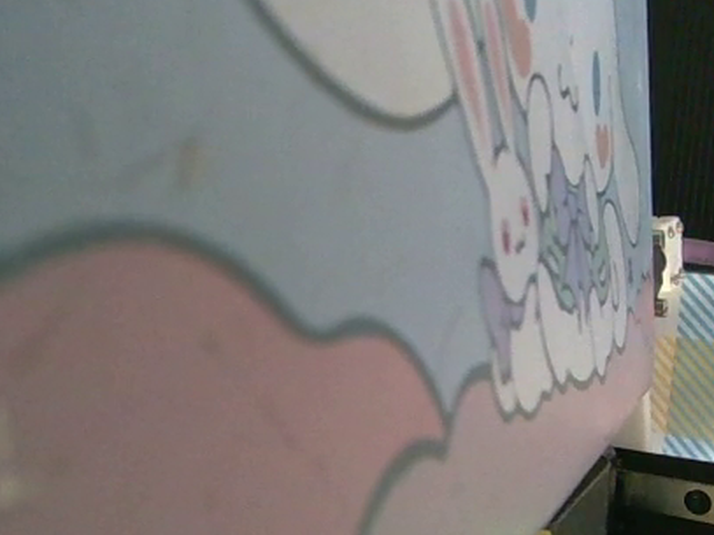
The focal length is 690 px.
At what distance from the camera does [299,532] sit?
0.04 metres

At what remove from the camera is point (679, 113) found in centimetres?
44.2

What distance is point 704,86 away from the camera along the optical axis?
43.4 centimetres

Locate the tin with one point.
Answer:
(209, 200)

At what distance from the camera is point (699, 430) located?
24.14 inches

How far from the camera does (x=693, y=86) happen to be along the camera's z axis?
43.7cm

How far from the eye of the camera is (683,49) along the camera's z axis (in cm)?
43.9

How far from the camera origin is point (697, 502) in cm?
16.7

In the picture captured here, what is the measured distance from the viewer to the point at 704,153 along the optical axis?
0.44 meters
